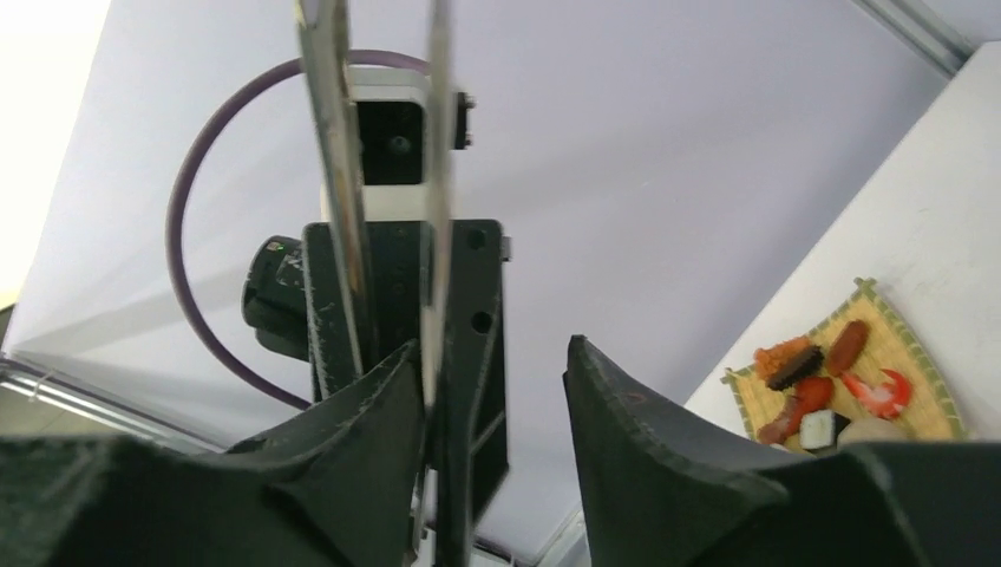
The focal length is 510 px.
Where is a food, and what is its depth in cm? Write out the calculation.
Location: (845, 349)
Edge pixels: (830, 372), (865, 322)
Size in pixels = √((865 - 830)² + (372 - 322)²) = 61 px
Actual size ≈ 6.5 cm
Depth = focal length · actual size / size in pixels = 510 · 6.5 / 61 = 54.3 cm
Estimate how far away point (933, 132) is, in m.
0.606
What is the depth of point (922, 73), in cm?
64.5
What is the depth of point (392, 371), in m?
0.110
